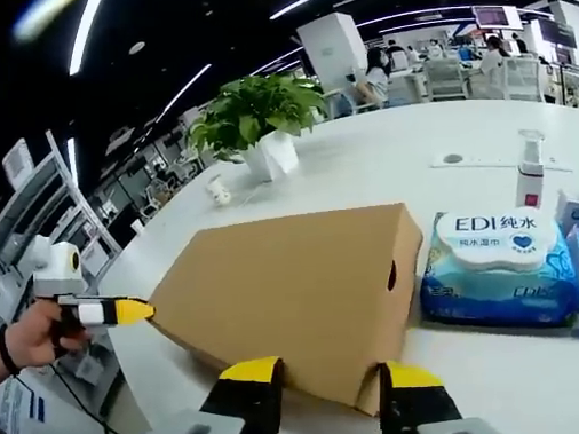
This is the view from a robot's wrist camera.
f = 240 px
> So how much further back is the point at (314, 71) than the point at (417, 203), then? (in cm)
459.4
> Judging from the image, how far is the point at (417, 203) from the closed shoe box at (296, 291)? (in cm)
25.4
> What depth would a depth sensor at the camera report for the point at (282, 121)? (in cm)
54.4
